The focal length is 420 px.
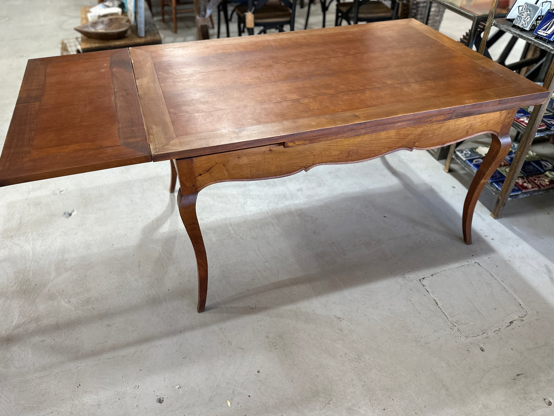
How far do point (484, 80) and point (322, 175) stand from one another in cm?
113

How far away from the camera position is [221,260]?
2036 millimetres

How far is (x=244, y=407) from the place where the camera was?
1500 mm

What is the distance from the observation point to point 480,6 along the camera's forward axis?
2.25 meters

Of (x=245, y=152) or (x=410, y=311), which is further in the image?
(x=410, y=311)

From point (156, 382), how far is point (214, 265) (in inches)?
23.9

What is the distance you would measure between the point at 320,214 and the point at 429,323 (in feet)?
2.65

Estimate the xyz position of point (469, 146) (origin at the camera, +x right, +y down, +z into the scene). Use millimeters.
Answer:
(1270, -404, 2760)

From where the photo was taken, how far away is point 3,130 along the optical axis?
9.52 ft

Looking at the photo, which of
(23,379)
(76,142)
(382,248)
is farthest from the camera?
(382,248)

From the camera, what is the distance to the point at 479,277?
196 centimetres

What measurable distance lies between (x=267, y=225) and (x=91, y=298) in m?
0.92

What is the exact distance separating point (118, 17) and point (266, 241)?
2592 mm

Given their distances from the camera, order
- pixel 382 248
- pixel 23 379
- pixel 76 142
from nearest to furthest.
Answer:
pixel 76 142 < pixel 23 379 < pixel 382 248

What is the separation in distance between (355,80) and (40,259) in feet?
5.56

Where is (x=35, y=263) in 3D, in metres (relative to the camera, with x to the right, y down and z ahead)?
(-1.17, 0.27, 2.01)

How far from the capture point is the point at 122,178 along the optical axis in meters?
2.55

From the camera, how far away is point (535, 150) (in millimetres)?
2753

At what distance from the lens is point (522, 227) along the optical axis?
2214 mm

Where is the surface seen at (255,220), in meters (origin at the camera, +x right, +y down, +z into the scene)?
(-0.12, 0.07, 2.26)

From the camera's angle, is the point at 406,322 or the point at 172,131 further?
the point at 406,322

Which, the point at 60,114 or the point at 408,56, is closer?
the point at 60,114

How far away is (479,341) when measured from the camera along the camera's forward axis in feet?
5.57
